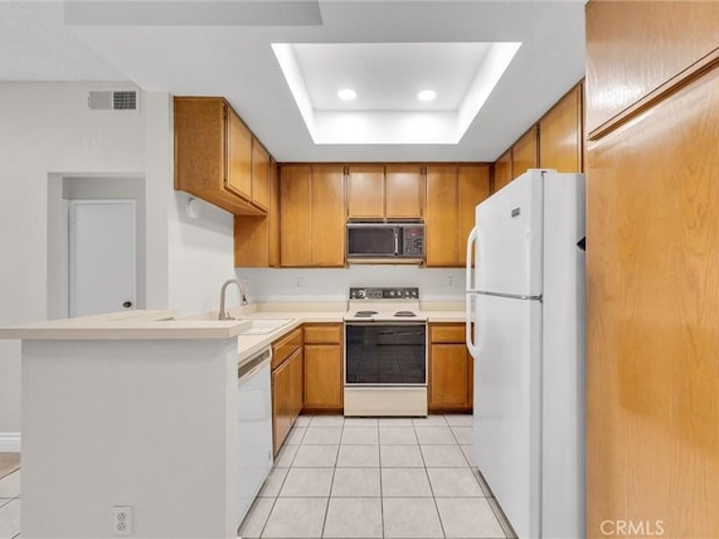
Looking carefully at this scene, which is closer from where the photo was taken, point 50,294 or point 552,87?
point 552,87

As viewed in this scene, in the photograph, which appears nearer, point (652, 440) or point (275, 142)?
point (652, 440)

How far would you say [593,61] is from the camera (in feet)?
4.65

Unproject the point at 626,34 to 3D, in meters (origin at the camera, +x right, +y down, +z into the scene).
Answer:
(0.87, -0.77, 1.21)

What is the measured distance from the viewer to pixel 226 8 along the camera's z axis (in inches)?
64.3

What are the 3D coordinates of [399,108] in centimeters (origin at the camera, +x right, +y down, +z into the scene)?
(34, -134, 314)

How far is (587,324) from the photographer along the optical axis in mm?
1512

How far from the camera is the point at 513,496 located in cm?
172

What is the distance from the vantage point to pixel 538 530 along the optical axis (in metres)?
1.54

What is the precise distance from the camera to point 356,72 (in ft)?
8.33

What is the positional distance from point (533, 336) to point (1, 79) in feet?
12.2

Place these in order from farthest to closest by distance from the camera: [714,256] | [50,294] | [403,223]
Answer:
[403,223], [50,294], [714,256]

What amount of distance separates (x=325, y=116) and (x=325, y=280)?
1.61 meters

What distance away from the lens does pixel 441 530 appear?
6.00 feet

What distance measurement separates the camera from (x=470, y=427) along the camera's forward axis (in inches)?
121

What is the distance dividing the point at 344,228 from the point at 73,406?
8.42 ft

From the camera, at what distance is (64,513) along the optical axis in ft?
4.80

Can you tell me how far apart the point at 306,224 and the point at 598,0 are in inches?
109

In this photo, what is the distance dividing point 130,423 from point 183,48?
5.45 feet

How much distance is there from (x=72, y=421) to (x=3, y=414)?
1.96m

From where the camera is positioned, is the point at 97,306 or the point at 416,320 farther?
the point at 97,306

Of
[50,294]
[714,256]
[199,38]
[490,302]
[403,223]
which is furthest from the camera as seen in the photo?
[403,223]

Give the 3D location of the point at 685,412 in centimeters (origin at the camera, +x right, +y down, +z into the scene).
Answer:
(87, 38, 99)
